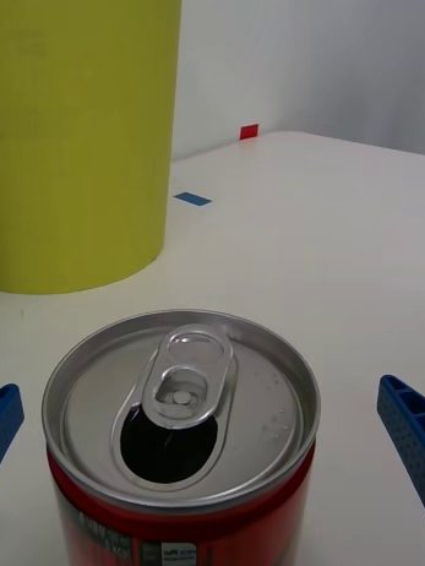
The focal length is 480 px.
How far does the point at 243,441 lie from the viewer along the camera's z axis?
0.280ft

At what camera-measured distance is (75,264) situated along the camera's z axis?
310 mm

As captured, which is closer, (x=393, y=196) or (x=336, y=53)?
(x=393, y=196)

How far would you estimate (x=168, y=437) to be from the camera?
89 millimetres

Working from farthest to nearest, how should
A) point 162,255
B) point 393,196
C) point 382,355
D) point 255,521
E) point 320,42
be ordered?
point 320,42, point 393,196, point 162,255, point 382,355, point 255,521

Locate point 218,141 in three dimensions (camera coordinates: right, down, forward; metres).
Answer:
(0.008, -0.190, 0.634)

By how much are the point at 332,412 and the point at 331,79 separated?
0.70 meters

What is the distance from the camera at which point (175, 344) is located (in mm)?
107

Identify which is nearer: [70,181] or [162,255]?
[70,181]

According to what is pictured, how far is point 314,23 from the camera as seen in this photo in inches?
27.27

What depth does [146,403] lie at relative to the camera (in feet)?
0.31

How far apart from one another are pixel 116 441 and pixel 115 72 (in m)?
0.23

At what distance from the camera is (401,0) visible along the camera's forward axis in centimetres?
87.4

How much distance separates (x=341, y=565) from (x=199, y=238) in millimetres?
270

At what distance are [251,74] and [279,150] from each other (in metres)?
0.11

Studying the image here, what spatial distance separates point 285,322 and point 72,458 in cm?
22.1

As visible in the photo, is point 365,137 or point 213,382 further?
point 365,137

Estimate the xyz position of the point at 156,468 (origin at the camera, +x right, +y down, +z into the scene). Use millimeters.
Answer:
(-10, 32, 84)

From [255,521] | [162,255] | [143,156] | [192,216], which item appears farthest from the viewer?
[192,216]

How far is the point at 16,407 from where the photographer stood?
0.14 meters

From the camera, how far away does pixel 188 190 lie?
19.54 inches

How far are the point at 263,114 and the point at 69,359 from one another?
0.65 m

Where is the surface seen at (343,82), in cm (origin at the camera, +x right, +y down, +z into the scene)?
(22.8, -34.9, 82.0)
